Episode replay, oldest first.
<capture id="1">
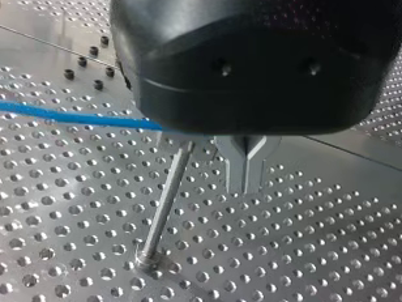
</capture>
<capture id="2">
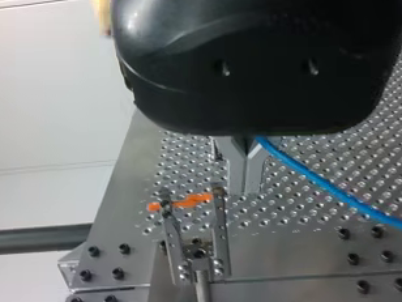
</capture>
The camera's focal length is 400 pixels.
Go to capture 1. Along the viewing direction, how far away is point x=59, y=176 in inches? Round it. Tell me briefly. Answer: About 12 inches from the camera.
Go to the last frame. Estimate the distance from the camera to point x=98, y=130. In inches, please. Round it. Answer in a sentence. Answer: The camera is 66 inches from point x=98, y=130.
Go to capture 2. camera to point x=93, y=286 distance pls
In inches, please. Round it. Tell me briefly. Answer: Depth: 14 inches.
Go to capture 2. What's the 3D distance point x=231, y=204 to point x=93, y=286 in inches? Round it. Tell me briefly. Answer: About 6 inches, straight-line.
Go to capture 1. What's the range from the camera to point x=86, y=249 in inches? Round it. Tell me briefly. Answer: Approximately 10 inches.
